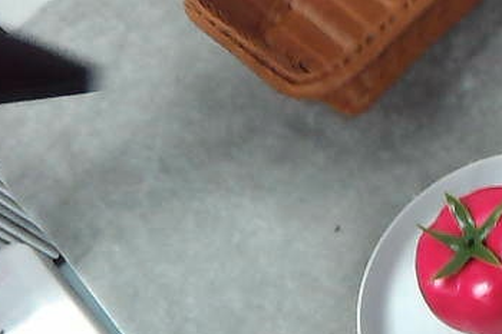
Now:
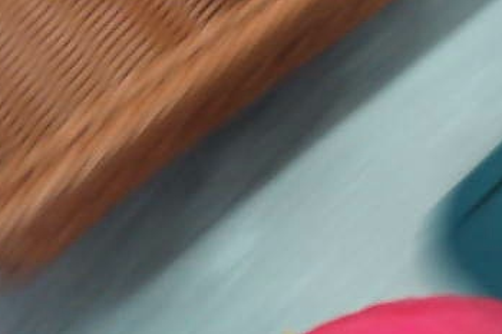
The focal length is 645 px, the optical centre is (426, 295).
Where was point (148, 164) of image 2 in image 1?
[424, 40]
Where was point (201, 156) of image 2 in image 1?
[449, 38]
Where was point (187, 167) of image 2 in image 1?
[442, 45]
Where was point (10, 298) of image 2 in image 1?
[356, 122]
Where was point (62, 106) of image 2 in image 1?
[372, 26]
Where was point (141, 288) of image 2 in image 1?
[423, 107]
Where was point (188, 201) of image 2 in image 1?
[444, 61]
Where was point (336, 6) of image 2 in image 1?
out of view
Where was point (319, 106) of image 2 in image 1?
out of view
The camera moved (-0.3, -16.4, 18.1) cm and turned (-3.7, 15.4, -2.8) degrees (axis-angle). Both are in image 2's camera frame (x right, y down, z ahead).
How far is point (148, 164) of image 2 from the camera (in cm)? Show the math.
Same point in image 1: (424, 40)
Lens distortion: small
Without the rotation = (424, 40) rotated by (3.7, -15.4, 2.8) degrees = (258, -24)
Shift in y = -24 - 164 = -188 px
Pixels from centre = -24 - 295 = -319 px
Depth = (focal length × move down - pixels from centre × move ahead) / shift = (645 × (-16.4) - (-319) × 18.1) / (-188) = (-10578 - (-5773.9)) / (-188) = -4804.1 / (-188) = 25.6 cm
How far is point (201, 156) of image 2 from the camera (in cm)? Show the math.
Same point in image 1: (449, 38)
Lens distortion: small
Without the rotation = (449, 38) rotated by (3.7, -15.4, 2.8) degrees = (285, -22)
Shift in y = -22 - 156 = -178 px
Pixels from centre = -22 - 295 = -317 px
Depth = (focal length × move down - pixels from centre × move ahead) / shift = (645 × (-16.4) - (-317) × 18.1) / (-178) = (-10578 - (-5737.7)) / (-178) = -4840.3 / (-178) = 27.2 cm
